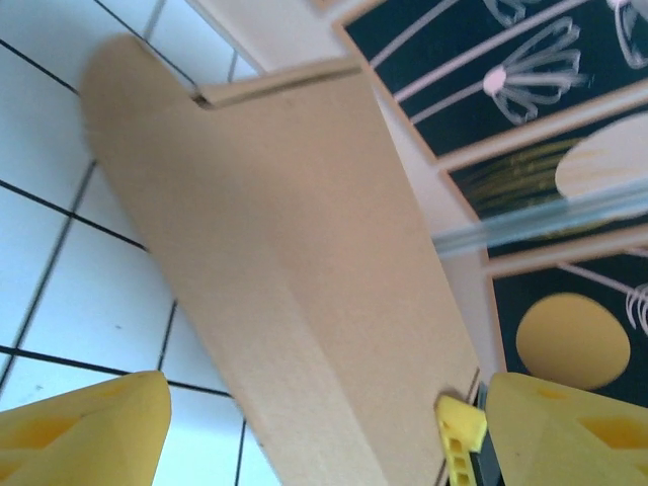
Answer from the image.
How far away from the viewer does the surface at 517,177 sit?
75.6cm.

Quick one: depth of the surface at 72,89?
31.8cm.

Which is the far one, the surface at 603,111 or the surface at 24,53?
The surface at 603,111.

